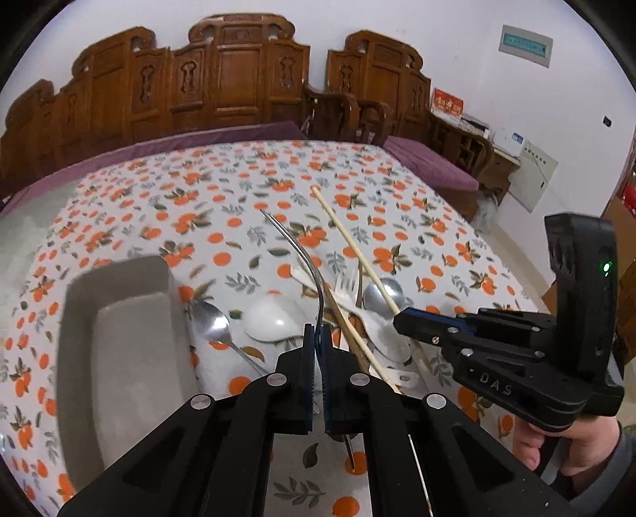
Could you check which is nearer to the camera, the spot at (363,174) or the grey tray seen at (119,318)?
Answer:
The grey tray seen at (119,318).
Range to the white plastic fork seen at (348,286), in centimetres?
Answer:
27 centimetres.
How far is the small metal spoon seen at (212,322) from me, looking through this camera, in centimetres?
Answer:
21 centimetres.
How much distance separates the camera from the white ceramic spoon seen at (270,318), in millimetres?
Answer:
227 millimetres.
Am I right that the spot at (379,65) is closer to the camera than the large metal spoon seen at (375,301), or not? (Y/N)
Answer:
N.
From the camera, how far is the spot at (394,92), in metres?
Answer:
1.10 metres.
